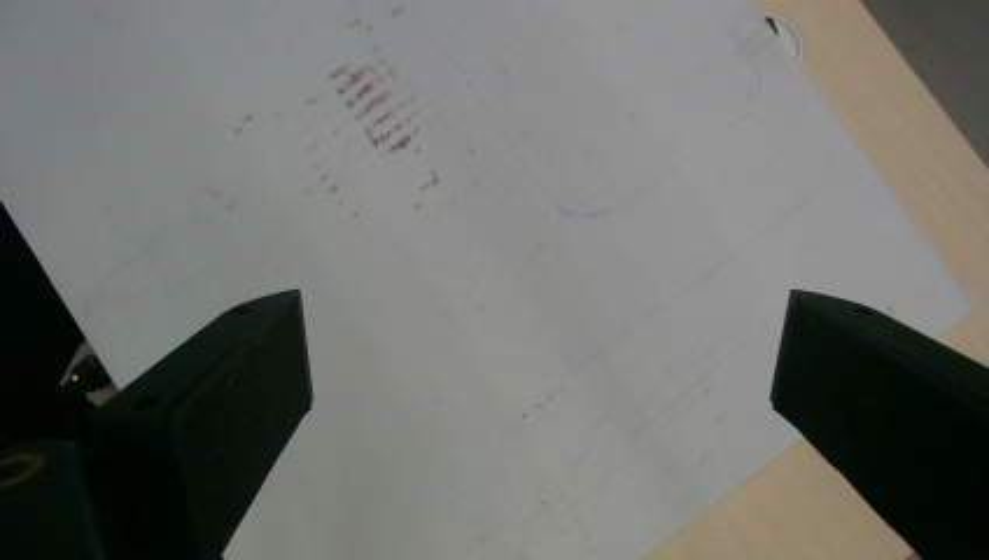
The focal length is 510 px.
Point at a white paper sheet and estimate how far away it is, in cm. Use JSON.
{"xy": [491, 290], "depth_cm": 33.7}
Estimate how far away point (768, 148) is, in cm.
35.3
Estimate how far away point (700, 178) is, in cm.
34.9
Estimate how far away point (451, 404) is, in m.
0.330
